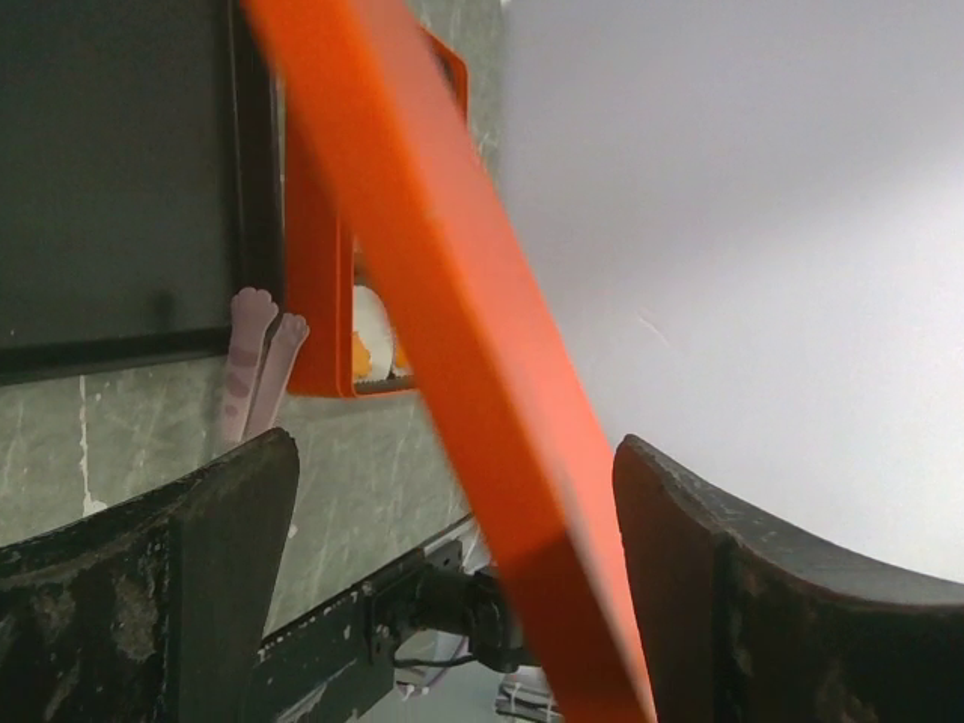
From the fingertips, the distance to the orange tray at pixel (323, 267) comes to 36 cm.
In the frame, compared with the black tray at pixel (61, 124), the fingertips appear lower.
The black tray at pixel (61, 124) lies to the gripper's left.
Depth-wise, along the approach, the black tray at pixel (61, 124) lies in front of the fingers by 23 cm.
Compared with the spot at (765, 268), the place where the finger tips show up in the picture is lower.
